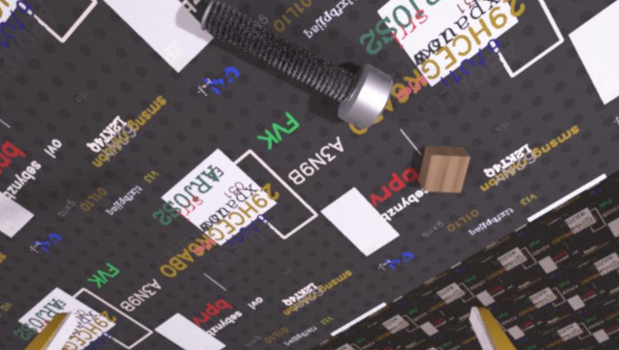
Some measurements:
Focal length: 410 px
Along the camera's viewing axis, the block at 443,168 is 29.2 centimeters out.
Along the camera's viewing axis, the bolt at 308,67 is 24.5 centimeters out.
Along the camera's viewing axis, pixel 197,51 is 26.7 centimeters out.
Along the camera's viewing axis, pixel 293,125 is 29.2 centimeters out.
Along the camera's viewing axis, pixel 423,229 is 33.8 centimeters out.
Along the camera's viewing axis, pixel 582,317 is 171.5 centimeters out.
